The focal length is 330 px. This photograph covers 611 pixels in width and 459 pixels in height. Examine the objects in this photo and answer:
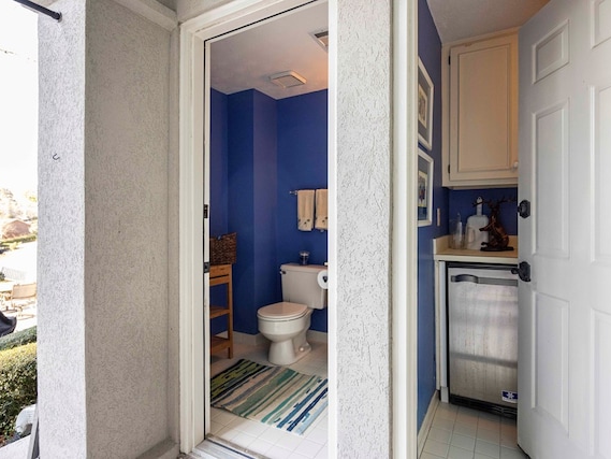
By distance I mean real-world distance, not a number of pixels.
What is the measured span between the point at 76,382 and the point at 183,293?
503 mm

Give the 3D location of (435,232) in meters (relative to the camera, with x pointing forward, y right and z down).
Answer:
(2.01, 0.81, 0.02)

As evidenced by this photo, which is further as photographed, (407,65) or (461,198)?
(461,198)

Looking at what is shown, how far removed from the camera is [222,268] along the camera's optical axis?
281 cm

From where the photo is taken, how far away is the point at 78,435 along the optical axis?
1.32 metres

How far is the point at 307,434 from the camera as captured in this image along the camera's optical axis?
173 cm

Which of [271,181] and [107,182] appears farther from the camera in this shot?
[271,181]

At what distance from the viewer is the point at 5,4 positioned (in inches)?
53.6

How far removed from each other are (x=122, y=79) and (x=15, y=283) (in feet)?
3.33

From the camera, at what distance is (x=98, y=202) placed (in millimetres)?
1324

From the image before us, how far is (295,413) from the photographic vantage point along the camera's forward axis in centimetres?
195

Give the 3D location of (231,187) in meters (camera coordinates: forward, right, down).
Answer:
(3.25, -0.72, -0.41)

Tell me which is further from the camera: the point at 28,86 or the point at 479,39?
the point at 479,39

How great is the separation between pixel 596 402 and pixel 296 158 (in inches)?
109

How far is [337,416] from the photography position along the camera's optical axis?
3.79 ft

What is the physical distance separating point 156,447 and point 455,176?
2.30m

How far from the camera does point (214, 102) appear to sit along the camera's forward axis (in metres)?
3.13

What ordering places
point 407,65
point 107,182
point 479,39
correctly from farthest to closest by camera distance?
point 479,39
point 107,182
point 407,65

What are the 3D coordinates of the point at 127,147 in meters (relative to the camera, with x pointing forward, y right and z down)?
(1.43, -0.76, -0.35)

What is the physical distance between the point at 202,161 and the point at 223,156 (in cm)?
168

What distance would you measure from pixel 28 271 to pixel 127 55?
1.05m

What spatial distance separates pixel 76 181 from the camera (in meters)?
1.30

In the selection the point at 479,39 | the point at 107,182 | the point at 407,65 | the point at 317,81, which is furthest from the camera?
the point at 317,81
